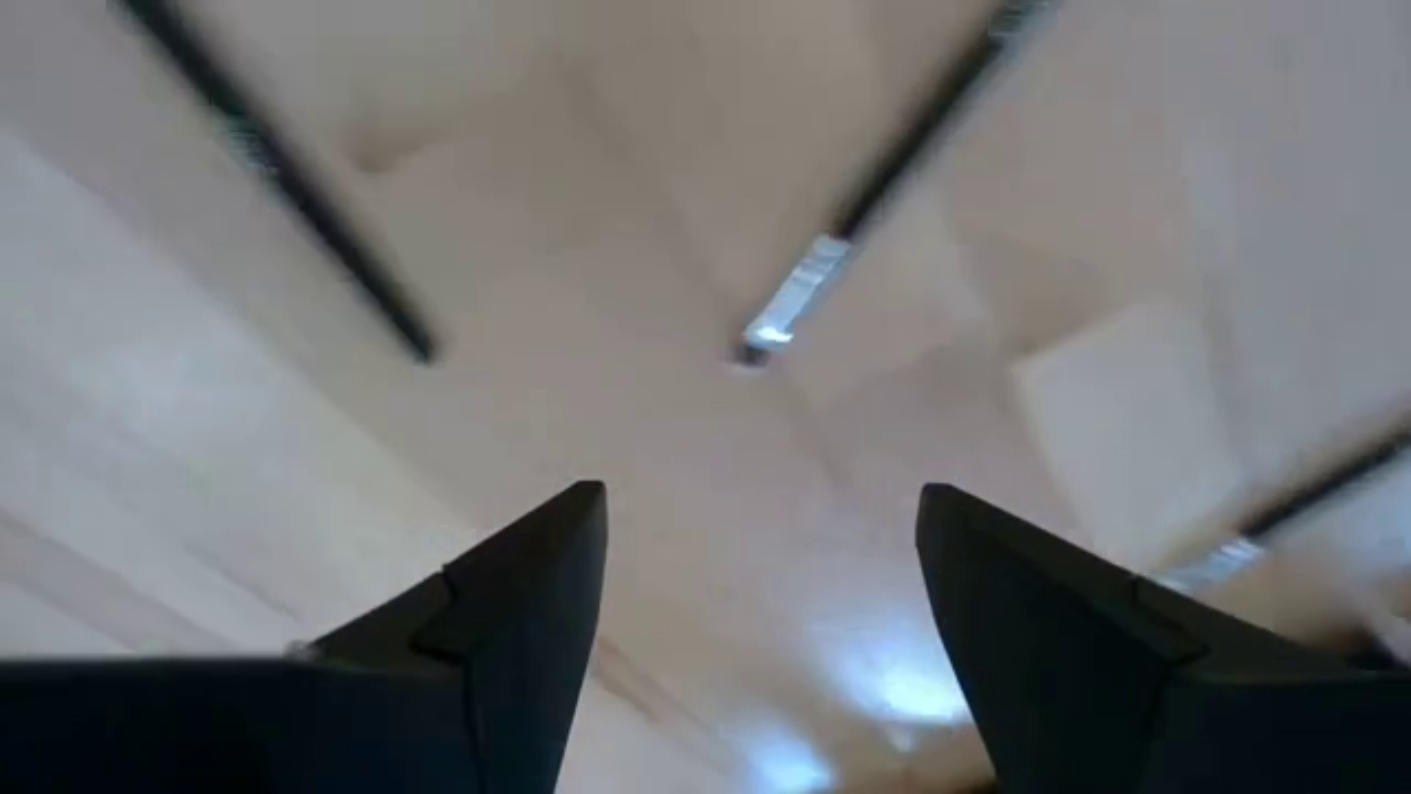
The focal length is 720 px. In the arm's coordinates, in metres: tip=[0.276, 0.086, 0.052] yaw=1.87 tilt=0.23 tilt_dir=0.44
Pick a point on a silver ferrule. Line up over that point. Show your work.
Silver ferrule: at (808, 279)
Where the gripper would land: (739, 313)
Gap right in the image ≈ 0.015 m
Gap up in the image ≈ 0.009 m
Image right, in the arm's axes = (cos(yaw), sin(yaw)) = (cos(1.87), sin(1.87)) = (-0.295, 0.956)
Image up, in the arm's axes = (-sin(yaw), cos(yaw)) = (-0.956, -0.295)
Move = gap right × image right + gap up × image up = 0.015 × (-0.295, 0.956) + 0.009 × (-0.956, -0.295) = (-0.013, 0.012) m
Goal = tip + move = (0.276, 0.086) + (-0.013, 0.012) = (0.263, 0.098) m
Length of the move = √((-0.013)² + 0.012²) = 0.018 m
Already lined up (within 0.02 m)? 0.018 < 0.02, so yes
